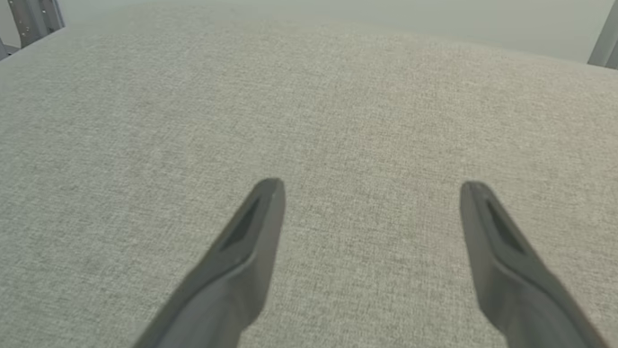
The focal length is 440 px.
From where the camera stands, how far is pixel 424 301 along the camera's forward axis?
18.4cm

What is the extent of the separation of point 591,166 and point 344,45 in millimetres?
216

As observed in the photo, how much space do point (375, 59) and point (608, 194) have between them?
197 mm

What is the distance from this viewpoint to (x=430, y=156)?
254mm

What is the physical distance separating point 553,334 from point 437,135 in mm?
215

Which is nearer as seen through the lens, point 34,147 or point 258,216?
point 258,216

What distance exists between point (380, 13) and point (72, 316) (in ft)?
2.150

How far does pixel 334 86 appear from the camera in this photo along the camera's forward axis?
0.310 m

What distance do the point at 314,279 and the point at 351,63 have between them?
20.3 centimetres

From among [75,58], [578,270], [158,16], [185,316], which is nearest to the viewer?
[185,316]

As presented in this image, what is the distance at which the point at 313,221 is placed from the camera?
8.52 inches

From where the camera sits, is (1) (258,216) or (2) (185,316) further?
(1) (258,216)

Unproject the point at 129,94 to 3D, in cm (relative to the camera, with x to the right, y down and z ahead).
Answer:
(-11.7, -5.2, 30.1)

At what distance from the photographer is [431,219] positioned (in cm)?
21.6

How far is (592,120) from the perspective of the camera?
0.290m

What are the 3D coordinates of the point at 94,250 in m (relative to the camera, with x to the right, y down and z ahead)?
(-0.095, 0.034, 0.206)

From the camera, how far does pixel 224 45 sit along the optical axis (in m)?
0.364

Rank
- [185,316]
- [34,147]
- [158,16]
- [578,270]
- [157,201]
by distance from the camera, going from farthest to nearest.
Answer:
[158,16] > [34,147] > [157,201] > [578,270] > [185,316]

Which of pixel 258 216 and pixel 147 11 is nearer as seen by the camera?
pixel 258 216

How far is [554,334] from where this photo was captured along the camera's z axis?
0.064 metres

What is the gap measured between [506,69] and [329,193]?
224mm

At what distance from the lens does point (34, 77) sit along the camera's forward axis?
1.072 feet

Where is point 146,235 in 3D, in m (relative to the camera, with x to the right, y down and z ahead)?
(-0.074, 0.028, 0.211)
